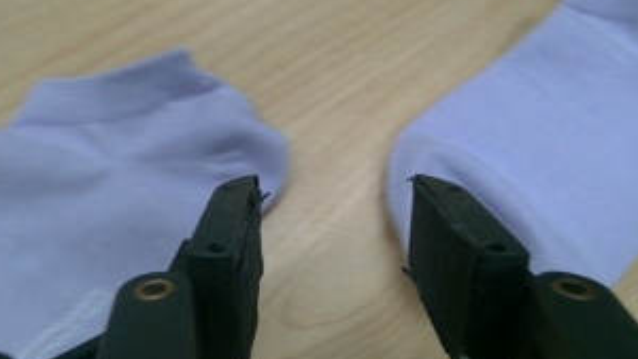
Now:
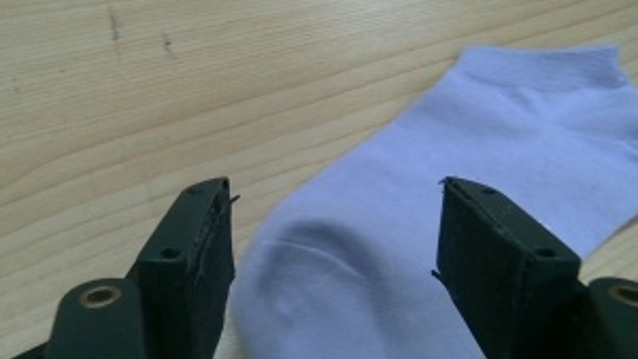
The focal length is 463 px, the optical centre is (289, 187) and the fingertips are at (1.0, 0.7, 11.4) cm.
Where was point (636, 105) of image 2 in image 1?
[214, 114]
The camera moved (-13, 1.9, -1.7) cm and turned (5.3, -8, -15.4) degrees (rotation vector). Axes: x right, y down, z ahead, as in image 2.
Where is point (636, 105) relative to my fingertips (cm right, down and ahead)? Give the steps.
Match in image 1: (214, 114)
Lens distortion: small
Without the rotation = (214, 114) rotated by (-5.3, 8, 15.4) degrees = (295, 149)
Shift in x = 295 - 636 = -341 px
Pixels from centre = 295 - 289 = 6 px
Depth = (focal length · move right - pixels from centre · move ahead) / shift = (463 · (-13) - 6 · (-1.7)) / (-341) = (-6019 - (-10.2)) / (-341) = -6008.8 / (-341) = 17.6 cm
Right of the camera ≈ 13.4 cm
Down from the camera ≈ -3.2 cm
From the fingertips = (right, down, depth) - fingertips = (13.4, -3.2, 17.6) - (1.0, 0.7, 11.4) = (12.4, -3.9, 6.2) cm
Is that point where the fingertips would close? no
